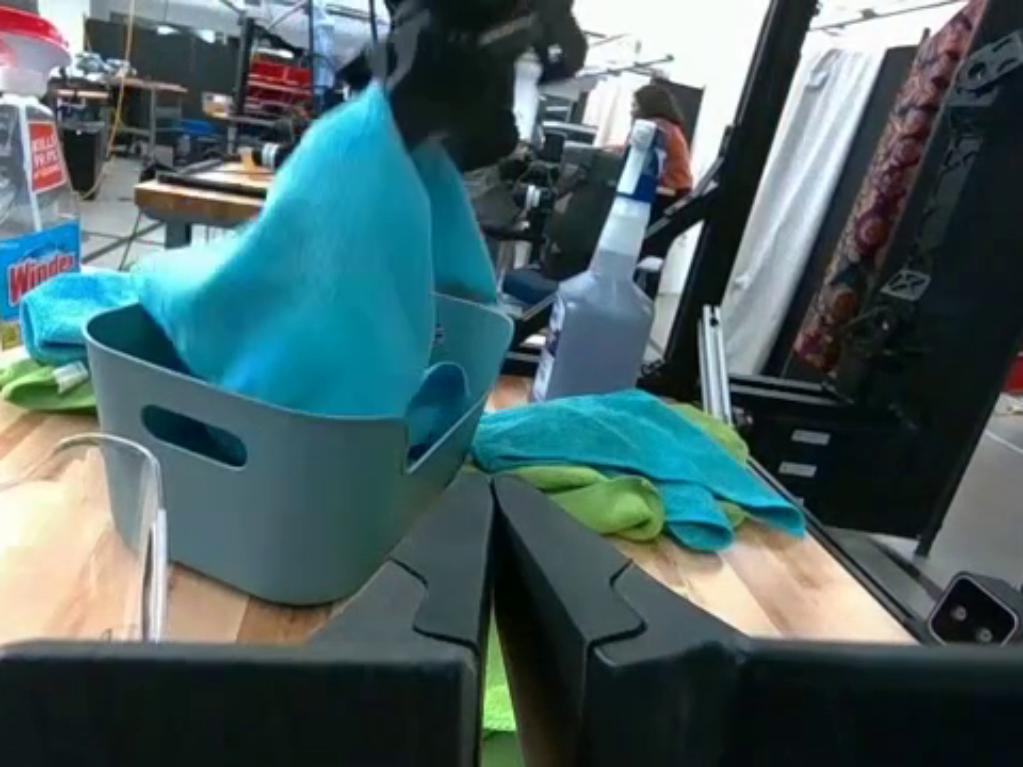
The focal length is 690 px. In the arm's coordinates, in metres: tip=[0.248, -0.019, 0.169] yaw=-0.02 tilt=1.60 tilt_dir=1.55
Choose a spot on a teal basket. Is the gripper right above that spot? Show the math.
Teal basket: at (297, 491)
Where the gripper would land: below the picture
Error right in the picture: about -0.060 m
Error up in the picture: about 0.214 m
Picture right, in the arm's axes = (cos(yaw), sin(yaw)) = (cos(-0.02), sin(-0.02)) = (1.000, -0.020)
Picture up, in the arm's axes = (-sin(yaw), cos(yaw)) = (0.020, 1.000)
Move = error right * picture right + error up * picture up = -0.060 * (1.000, -0.020) + 0.214 * (0.020, 1.000) = (-0.056, 0.215) m
Target = tip + move = (0.248, -0.019) + (-0.056, 0.215) = (0.192, 0.196) m
Length of the move = sqrt((-0.056)^2 + 0.215^2) = 0.222 m
Lined up (within 0.02 m)? 0.222 >= 0.02, so no
